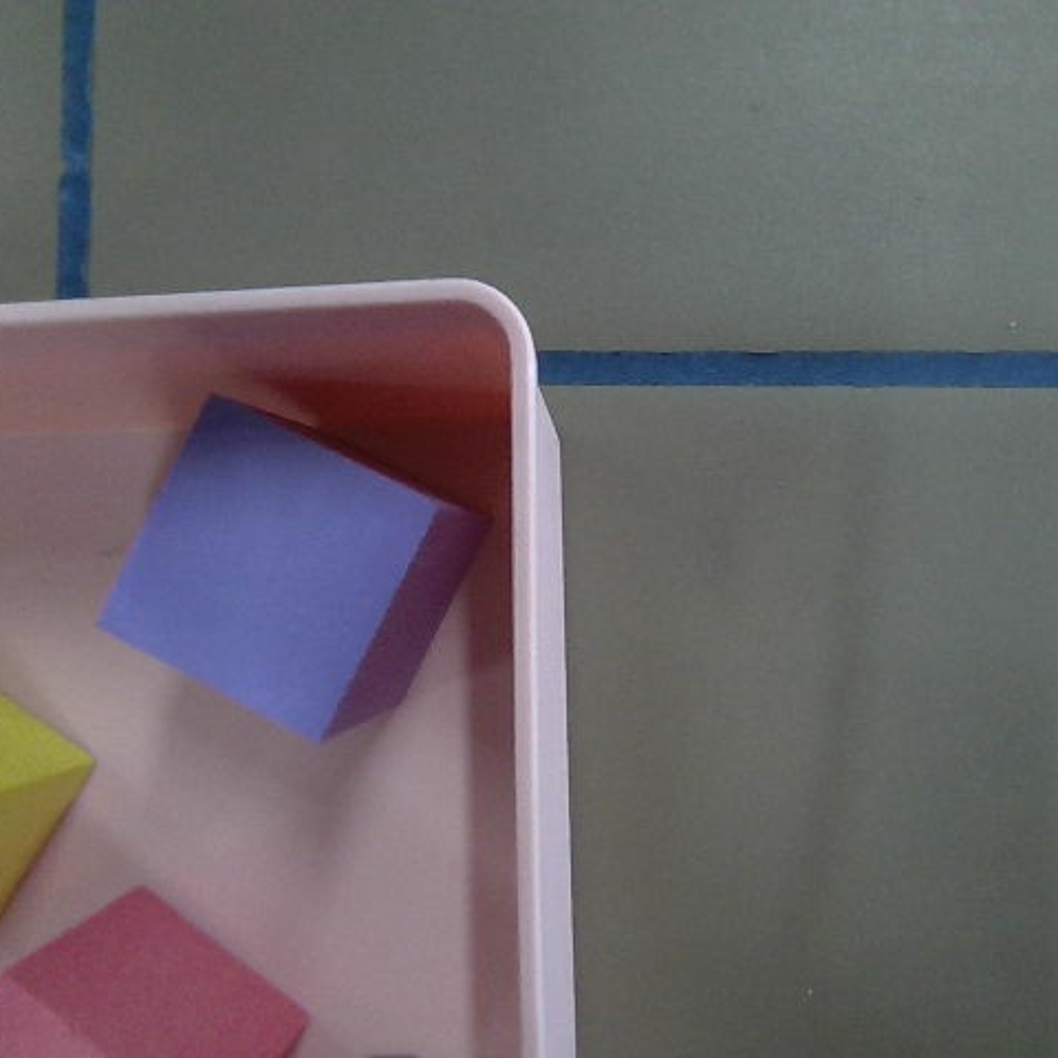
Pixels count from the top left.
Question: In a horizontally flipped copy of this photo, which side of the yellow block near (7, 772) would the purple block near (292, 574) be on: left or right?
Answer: left

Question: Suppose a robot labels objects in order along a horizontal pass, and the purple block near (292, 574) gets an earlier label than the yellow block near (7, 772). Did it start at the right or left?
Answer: right

